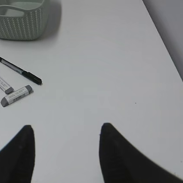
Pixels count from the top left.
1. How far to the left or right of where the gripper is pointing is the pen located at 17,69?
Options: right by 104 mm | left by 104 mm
left by 104 mm
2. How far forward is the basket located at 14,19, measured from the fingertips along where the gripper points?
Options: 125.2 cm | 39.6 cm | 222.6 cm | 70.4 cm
39.6 cm
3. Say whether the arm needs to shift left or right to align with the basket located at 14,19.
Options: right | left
left
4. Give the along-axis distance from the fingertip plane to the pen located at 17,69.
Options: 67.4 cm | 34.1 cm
34.1 cm
